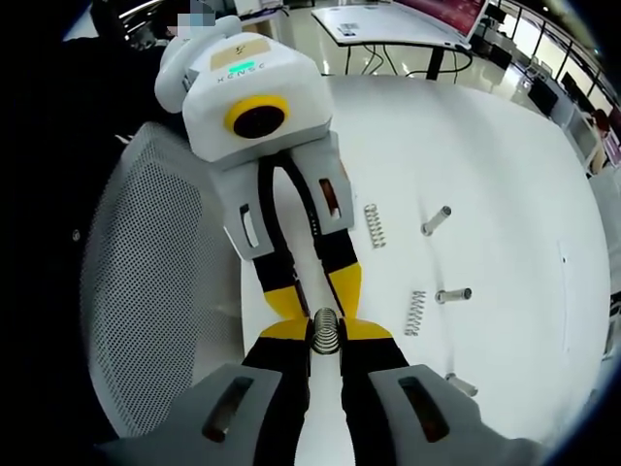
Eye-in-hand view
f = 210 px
**Question:** Point to a spring, then give the depth in millimetres.
**Answer:** (327, 333), 107 mm

**Question:** Find the distance between pixel (443, 322) and the camera.
**Answer:** 191 mm

**Question:** distance from camera to pixel (472, 171)?
**Answer:** 258 mm

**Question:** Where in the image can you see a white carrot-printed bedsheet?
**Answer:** This image doesn't seem to have a white carrot-printed bedsheet in it.

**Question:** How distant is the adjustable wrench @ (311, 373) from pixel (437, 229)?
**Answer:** The camera can't see the adjustable wrench from here.

**Question:** Does this frame include the pins? Return a boolean.
**Answer:** true

